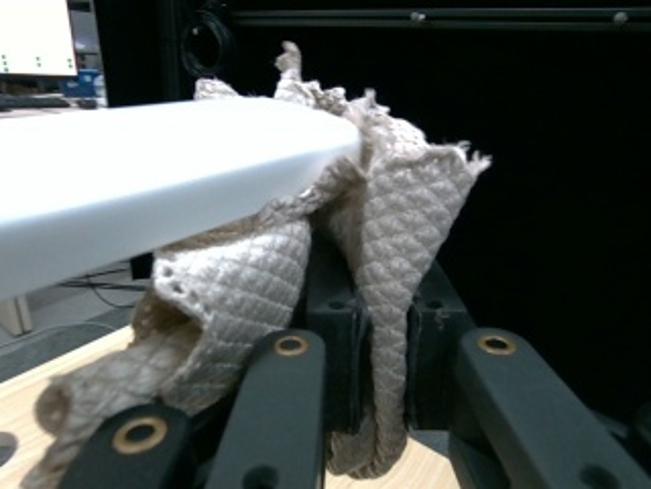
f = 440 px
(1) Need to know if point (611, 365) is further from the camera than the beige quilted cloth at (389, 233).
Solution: Yes.
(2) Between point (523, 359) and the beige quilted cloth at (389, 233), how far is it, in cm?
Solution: 3.2 cm.
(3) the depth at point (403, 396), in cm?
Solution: 8.4 cm.
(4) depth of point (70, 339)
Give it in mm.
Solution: 1549 mm.
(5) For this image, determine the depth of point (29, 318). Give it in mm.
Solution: 1581 mm.
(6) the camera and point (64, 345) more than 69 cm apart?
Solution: Yes.
